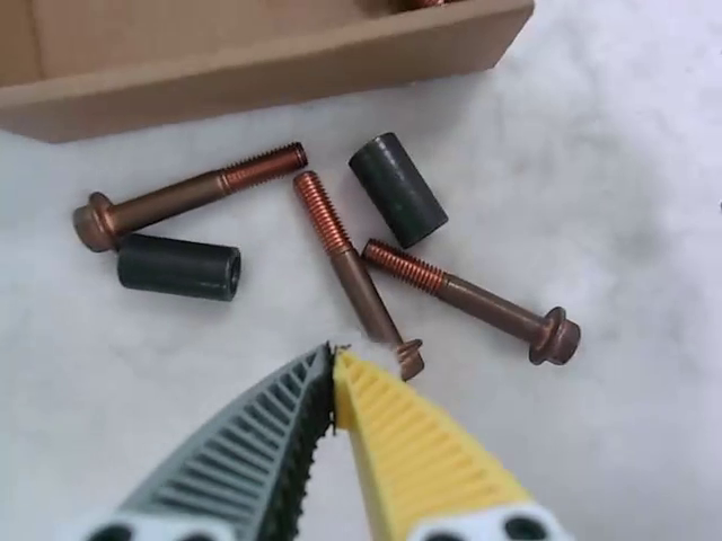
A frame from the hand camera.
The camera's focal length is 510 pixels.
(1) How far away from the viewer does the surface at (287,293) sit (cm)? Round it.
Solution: Around 18 cm.
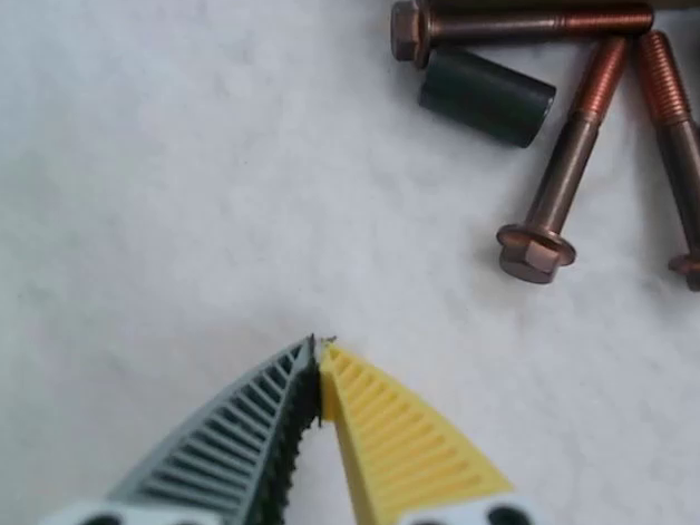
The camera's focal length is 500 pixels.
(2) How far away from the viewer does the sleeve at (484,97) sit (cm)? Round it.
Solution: Around 14 cm.
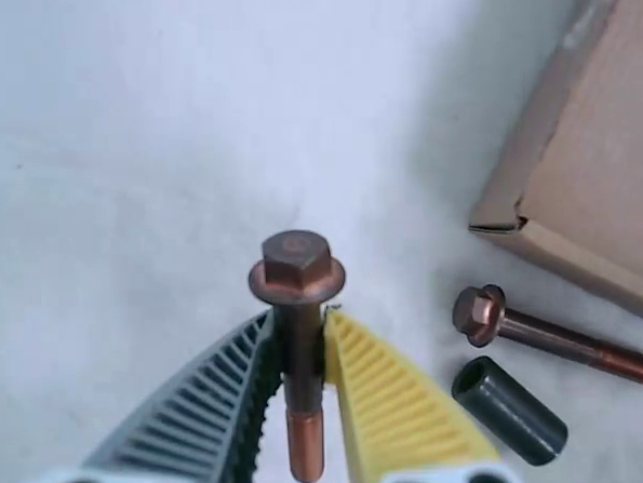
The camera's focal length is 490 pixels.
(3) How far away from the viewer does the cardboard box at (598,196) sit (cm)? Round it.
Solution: Around 18 cm.
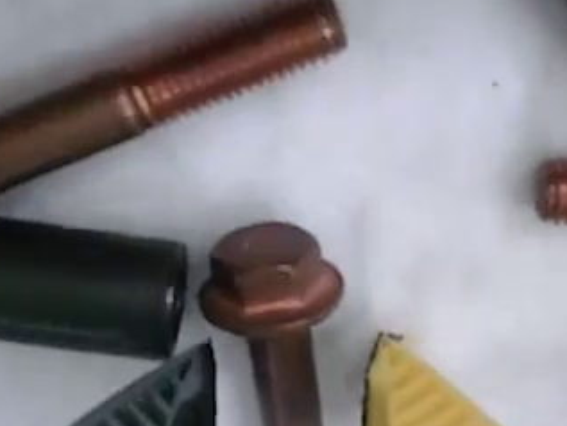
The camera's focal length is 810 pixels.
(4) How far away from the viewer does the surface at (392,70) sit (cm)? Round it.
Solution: Around 12 cm.
